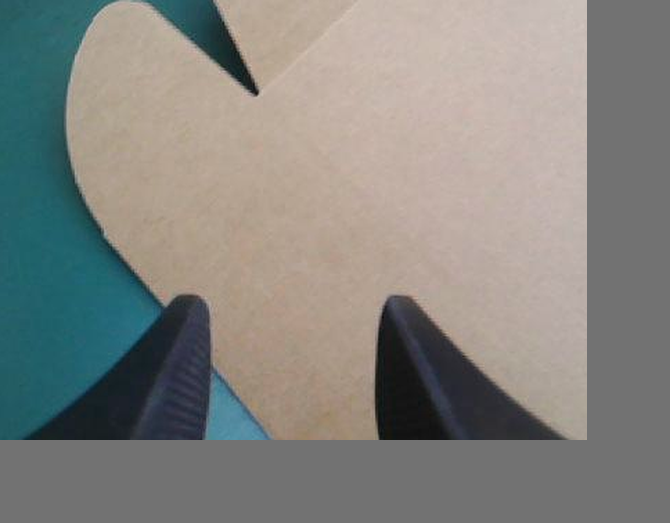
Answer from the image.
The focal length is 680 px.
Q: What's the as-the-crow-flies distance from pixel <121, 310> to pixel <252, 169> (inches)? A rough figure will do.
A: 4 inches
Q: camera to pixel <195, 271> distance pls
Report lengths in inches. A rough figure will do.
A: 13 inches
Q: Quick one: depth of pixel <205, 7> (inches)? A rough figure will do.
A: 16 inches
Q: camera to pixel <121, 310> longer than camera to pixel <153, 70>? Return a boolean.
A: false
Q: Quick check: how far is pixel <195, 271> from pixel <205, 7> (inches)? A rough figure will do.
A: 7 inches
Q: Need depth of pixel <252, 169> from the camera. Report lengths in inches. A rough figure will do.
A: 14 inches
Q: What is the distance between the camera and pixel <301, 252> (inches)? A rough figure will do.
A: 13 inches
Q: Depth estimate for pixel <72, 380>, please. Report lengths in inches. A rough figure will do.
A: 12 inches
